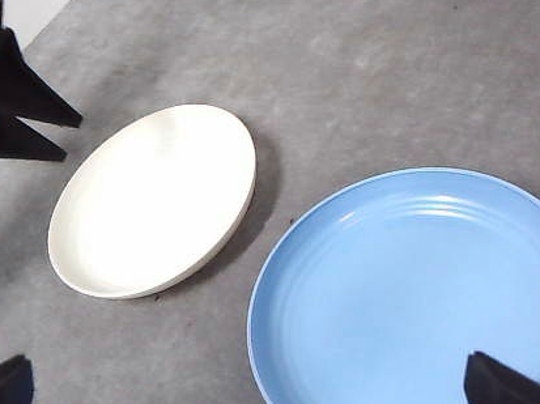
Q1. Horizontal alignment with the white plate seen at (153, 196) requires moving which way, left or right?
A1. Left

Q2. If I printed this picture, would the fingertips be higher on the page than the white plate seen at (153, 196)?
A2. No

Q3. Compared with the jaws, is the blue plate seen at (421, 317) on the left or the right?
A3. Right

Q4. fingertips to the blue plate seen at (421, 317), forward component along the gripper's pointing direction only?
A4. 210 millimetres

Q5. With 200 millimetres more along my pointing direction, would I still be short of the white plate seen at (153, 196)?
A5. Yes

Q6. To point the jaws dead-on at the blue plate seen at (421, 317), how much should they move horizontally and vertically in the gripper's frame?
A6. Right: 104 millimetres and down: 106 millimetres

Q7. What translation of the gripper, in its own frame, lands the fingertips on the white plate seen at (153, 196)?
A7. Left: 85 millimetres, down: 91 millimetres and forward: 400 millimetres

